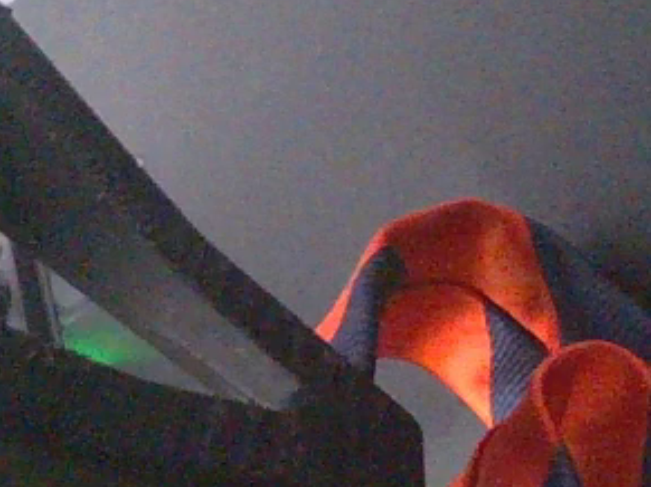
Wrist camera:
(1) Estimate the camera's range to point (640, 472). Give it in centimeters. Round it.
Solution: 11 cm
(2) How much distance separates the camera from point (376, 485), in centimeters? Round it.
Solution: 8 cm
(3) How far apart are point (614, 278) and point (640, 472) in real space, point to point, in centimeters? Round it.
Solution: 4 cm
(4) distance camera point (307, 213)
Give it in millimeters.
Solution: 213 mm
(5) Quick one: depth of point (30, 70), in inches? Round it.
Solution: 4 in
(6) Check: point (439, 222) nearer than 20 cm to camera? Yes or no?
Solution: yes
